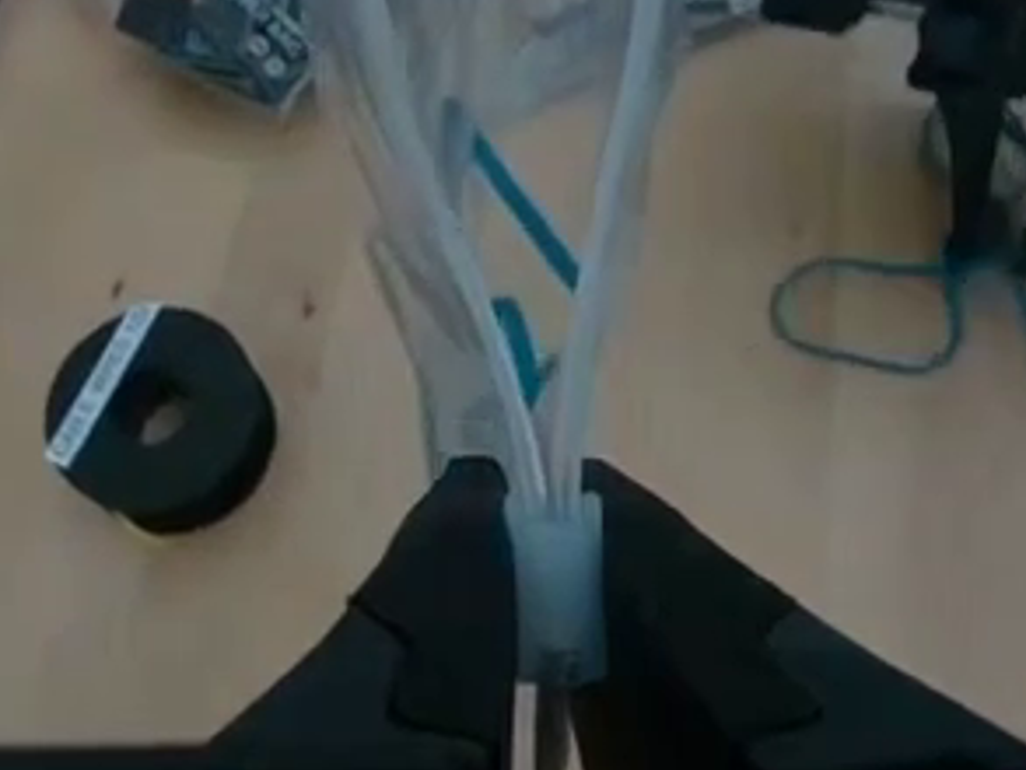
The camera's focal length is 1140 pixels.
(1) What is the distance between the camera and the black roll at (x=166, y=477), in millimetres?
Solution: 347 millimetres
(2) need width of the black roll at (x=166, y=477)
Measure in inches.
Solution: 2.8 inches
